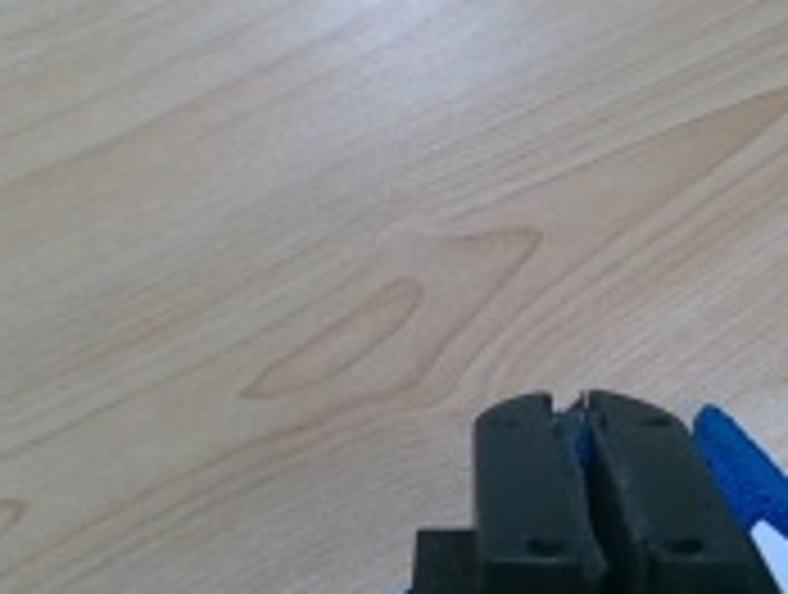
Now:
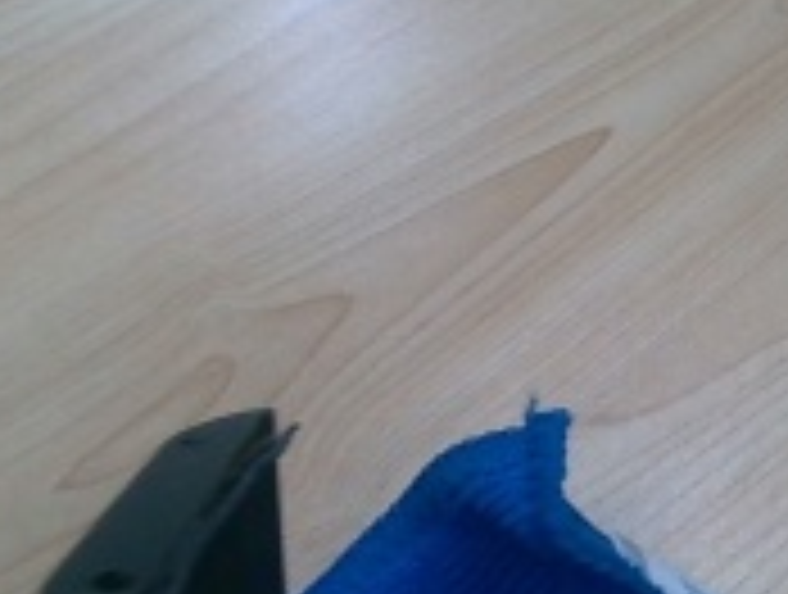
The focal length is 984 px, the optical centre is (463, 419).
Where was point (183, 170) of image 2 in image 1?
[369, 90]
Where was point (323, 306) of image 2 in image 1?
[512, 238]
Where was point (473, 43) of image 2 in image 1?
out of view
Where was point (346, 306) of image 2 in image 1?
[535, 240]
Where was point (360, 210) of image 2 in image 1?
[548, 146]
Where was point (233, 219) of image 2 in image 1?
[420, 144]
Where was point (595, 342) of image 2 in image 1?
out of view
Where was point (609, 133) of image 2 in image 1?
out of view
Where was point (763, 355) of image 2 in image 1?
out of view
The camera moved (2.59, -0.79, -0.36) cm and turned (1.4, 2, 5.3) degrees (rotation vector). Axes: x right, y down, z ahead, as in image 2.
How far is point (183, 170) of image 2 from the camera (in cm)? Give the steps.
Same point in image 1: (369, 90)
Lens distortion: small
Without the rotation = (369, 90) rotated by (-1.4, -2, -5.3) degrees = (306, 127)
Shift in x = 306 - 183 = 123 px
Pixels from centre = 306 - 463 = -157 px
Depth = (focal length × move right - pixels from centre × move ahead) / shift = (984 × 2.59 - (-157) × (-0.36)) / 123 = (2548.56 - 56.52) / 123 = 2492.04 / 123 = 20.3 cm
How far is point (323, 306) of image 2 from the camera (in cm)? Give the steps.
Same point in image 1: (512, 238)
Lens distortion: small
Without the rotation = (512, 238) rotated by (-1.4, -2, -5.3) degrees = (462, 261)
Shift in x = 462 - 323 = 139 px
Pixels from centre = 462 - 463 = -1 px
Depth = (focal length × move right - pixels from centre × move ahead) / shift = (984 × 2.59 - (-1) × (-0.36)) / 139 = (2548.56 - 0.36) / 139 = 2548.2 / 139 = 18.3 cm
